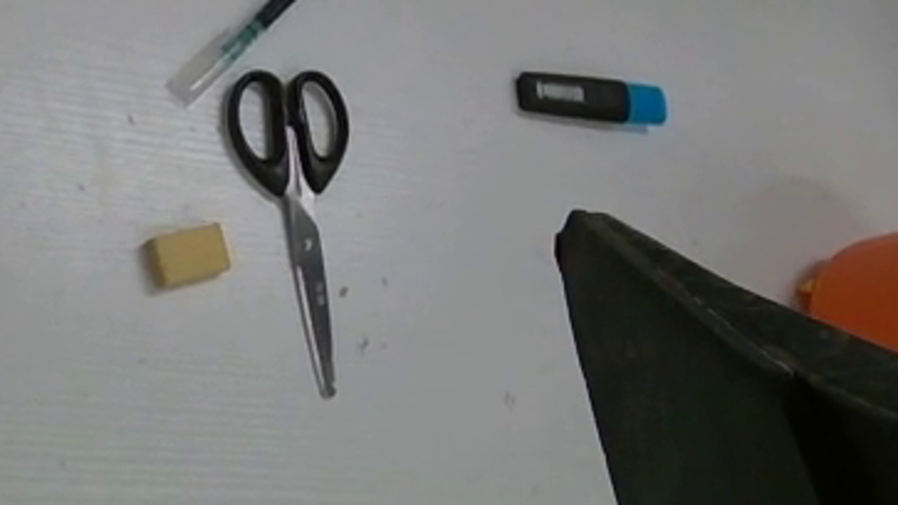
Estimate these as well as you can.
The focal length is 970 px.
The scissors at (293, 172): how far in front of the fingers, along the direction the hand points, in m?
0.196 m
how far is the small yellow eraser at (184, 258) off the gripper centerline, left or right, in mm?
48 mm to the left
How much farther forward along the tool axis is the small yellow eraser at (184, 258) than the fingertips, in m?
0.139 m
